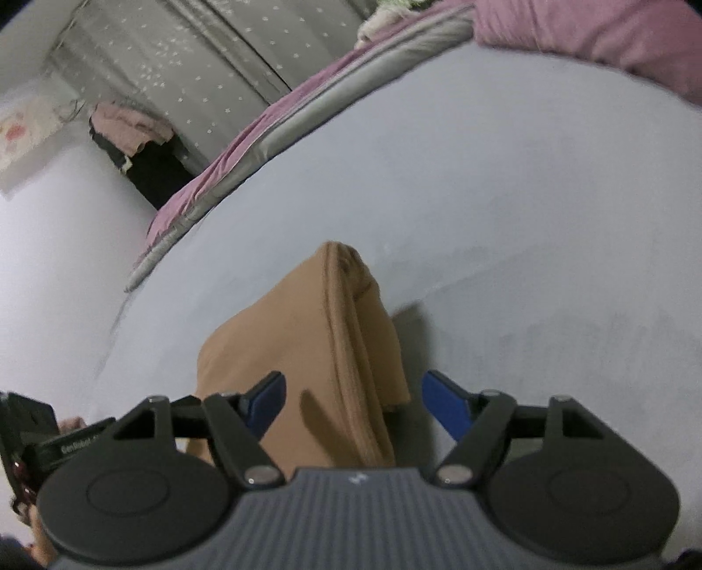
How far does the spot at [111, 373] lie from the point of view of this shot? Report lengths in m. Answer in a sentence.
The distance between the camera and the spot at [111, 373] comes out to 0.766 meters.
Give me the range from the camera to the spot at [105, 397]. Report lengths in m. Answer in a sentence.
The camera is separated from the spot at [105, 397] by 0.691 meters.
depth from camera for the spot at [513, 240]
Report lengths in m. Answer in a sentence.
From where the picture was taken, the spot at [513, 240] is about 0.217 meters away.
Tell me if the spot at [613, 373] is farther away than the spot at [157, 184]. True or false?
False.
